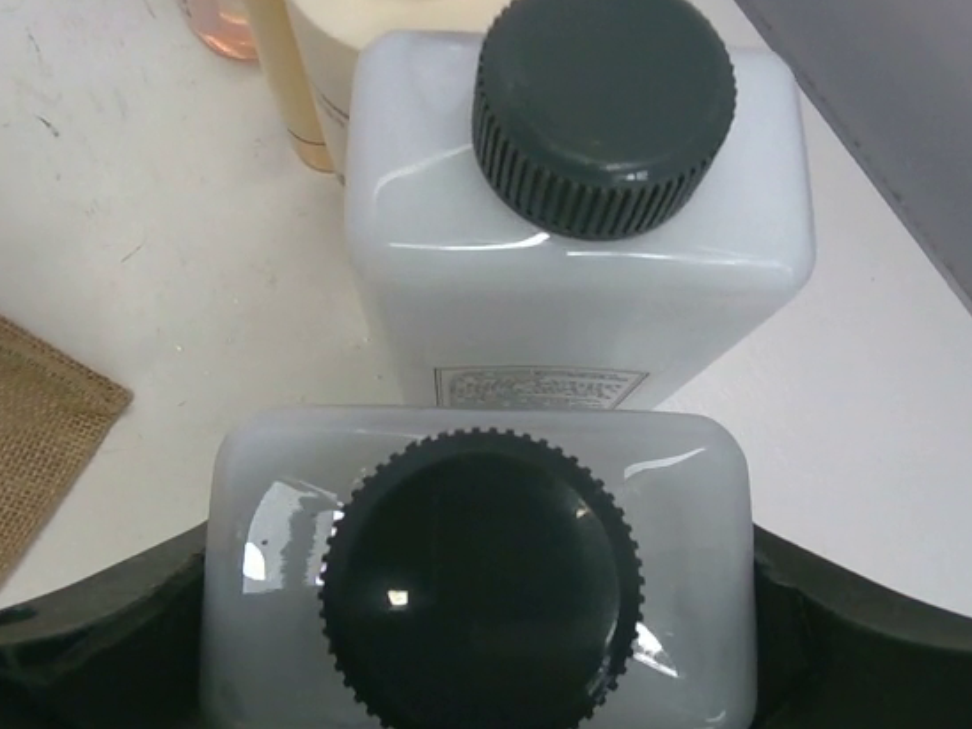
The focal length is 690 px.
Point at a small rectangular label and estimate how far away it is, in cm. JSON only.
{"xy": [534, 387], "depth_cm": 15.4}
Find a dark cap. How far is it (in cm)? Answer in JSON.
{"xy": [605, 78], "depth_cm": 8.9}
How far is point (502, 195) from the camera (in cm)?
9.7
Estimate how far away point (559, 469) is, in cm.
8.0
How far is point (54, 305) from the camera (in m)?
0.26
